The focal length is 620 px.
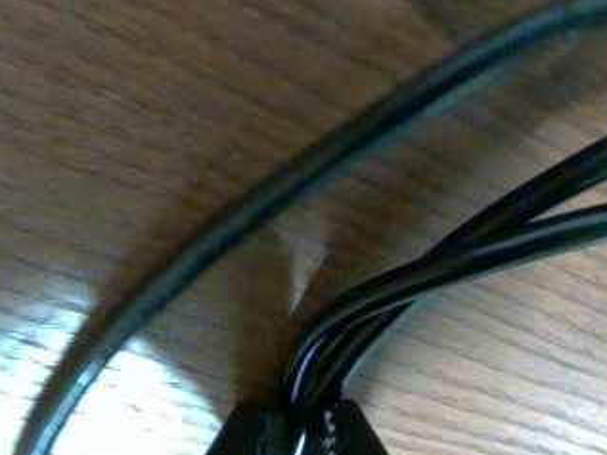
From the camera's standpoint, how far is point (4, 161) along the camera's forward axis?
68mm

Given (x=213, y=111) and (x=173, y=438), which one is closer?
(x=213, y=111)

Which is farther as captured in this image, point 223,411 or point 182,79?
point 223,411

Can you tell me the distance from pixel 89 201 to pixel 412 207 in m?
0.040

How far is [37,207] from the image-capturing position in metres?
0.071

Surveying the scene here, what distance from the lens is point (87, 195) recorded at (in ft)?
0.235

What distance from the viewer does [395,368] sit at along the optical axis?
94 millimetres

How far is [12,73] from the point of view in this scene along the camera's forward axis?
0.209 ft

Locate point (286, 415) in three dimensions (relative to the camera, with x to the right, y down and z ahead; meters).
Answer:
(-0.002, 0.027, 0.089)

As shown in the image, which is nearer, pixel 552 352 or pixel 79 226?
pixel 79 226

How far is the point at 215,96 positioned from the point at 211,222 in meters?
0.016

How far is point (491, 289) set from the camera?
0.089m

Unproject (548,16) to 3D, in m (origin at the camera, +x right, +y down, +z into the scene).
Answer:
(0.028, -0.024, 0.071)

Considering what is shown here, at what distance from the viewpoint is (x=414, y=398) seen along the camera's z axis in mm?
98

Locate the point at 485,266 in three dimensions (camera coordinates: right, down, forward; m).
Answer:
(0.023, 0.005, 0.079)

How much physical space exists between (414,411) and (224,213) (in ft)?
0.155

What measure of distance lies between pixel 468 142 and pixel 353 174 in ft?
0.049

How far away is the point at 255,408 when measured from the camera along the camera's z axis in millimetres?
88

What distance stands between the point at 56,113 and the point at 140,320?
29 mm

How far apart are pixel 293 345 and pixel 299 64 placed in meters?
0.038

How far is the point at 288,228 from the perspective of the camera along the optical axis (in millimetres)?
79
